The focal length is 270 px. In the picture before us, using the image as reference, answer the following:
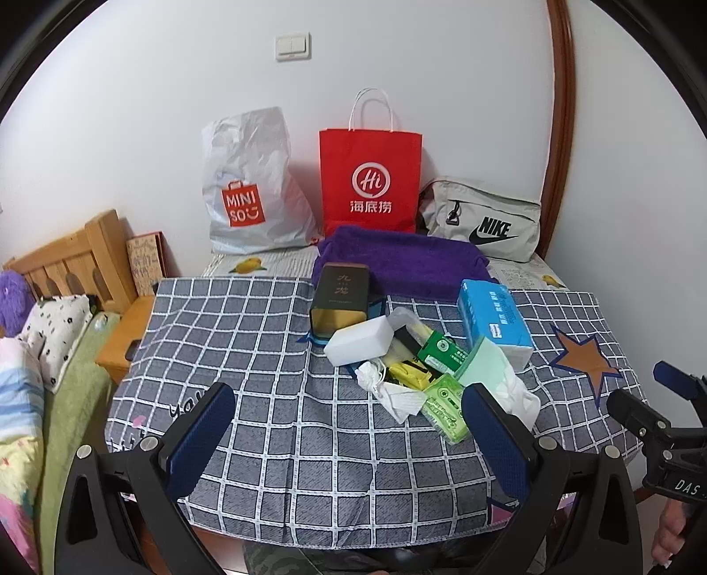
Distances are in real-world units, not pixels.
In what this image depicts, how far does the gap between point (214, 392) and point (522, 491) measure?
11.1cm

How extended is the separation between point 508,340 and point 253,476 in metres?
0.357

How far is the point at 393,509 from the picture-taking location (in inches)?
8.35

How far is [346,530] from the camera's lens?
7.90 inches

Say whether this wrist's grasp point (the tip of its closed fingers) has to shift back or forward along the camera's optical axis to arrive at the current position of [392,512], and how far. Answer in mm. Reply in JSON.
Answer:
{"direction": "forward", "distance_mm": 80}

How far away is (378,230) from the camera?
0.623 meters

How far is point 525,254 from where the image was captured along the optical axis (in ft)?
1.992

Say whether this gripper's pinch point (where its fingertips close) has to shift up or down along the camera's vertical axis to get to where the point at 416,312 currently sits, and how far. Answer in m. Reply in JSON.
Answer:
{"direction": "up", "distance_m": 0.027}

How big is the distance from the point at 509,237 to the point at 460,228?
13.9 cm

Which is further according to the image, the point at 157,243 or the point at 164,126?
the point at 157,243

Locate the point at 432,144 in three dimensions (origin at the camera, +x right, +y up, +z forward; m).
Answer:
(0.227, 0.443, 0.617)

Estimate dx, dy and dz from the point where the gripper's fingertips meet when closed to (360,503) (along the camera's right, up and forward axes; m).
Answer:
(0.012, -0.159, 0.088)

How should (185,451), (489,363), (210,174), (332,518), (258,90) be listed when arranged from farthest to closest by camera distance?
(258,90), (210,174), (489,363), (332,518), (185,451)

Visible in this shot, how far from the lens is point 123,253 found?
0.682m

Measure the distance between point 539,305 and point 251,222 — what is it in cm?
62.8

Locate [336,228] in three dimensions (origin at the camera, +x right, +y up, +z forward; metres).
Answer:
(-0.031, 0.194, 0.647)

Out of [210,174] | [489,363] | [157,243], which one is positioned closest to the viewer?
[489,363]

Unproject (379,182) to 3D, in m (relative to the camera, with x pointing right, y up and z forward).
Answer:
(0.070, 0.282, 0.566)

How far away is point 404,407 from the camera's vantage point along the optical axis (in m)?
0.294

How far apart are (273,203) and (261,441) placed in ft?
1.441

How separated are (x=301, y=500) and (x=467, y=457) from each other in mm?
188

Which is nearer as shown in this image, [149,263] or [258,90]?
[258,90]

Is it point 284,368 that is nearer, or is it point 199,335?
point 284,368

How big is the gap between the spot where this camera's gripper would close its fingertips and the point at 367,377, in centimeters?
19.2

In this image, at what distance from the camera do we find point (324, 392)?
0.326 metres

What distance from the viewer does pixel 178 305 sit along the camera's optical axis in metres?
0.450

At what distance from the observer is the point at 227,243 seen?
0.589m
